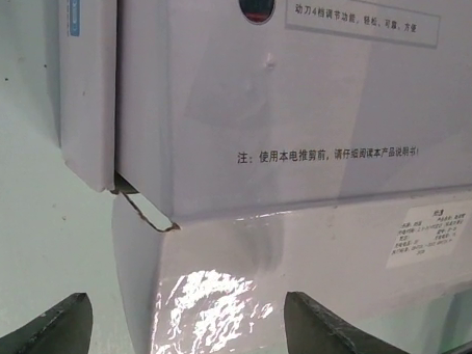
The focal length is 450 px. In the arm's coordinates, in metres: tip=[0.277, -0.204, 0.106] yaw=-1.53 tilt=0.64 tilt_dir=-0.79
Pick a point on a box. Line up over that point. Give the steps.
Box: at (293, 114)
Going straight down, the gripper lands at: (186, 302)
Error right in the picture ≈ 0.036 m
Error up in the picture ≈ 0.059 m
Picture right, in the arm's axes = (cos(yaw), sin(yaw)) = (cos(-1.53), sin(-1.53)) = (0.041, -0.999)
Picture up, in the arm's axes = (-sin(yaw), cos(yaw)) = (0.999, 0.041)
Move = error right · picture right + error up · picture up = 0.036 · (0.041, -0.999) + 0.059 · (0.999, 0.041) = (0.060, -0.034) m
New position = tip + move = (0.277, -0.204) + (0.060, -0.034) = (0.337, -0.238) m
Distance to move = √(0.060² + (-0.034)²) = 0.069 m
Lined up already (within 0.02 m)? 0.069 ≥ 0.02, so no
